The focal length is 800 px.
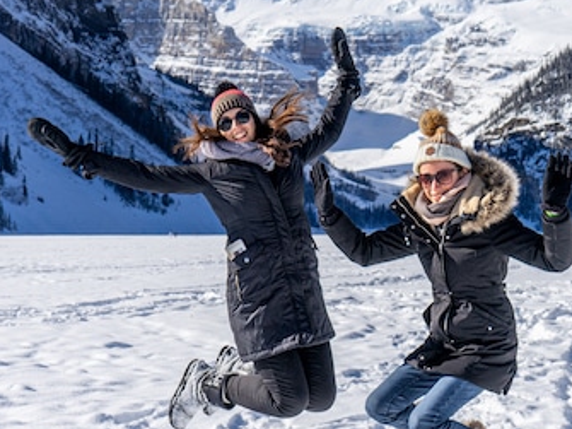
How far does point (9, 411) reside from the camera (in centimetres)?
789

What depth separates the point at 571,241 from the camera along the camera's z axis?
15.3ft

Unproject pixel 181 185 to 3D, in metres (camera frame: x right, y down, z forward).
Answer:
(-0.68, -0.19, 5.45)

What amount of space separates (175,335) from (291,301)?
26.7 feet

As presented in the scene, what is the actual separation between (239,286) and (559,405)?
4280mm

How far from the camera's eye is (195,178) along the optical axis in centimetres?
543

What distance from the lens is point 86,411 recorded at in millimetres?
7922

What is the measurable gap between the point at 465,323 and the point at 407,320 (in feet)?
32.8

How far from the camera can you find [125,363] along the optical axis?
10618 mm

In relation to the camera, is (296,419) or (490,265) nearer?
(490,265)

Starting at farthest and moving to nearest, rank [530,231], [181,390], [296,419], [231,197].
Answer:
[296,419] > [181,390] > [231,197] > [530,231]

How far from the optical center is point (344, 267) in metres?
27.8

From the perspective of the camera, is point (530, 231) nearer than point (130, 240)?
Yes

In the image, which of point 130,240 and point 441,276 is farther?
point 130,240

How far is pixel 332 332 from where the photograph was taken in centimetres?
547

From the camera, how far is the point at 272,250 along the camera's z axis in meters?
5.28

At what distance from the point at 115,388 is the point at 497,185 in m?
5.76

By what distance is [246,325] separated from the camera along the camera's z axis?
5.29 meters

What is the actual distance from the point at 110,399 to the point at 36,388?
0.96 meters

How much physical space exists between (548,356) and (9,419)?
7.02 metres

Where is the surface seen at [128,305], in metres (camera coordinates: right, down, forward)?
(-3.23, 1.91, 17.18)

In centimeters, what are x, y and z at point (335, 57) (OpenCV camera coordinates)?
(48, -148, 755)

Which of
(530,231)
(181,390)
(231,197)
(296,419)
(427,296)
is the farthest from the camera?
(427,296)
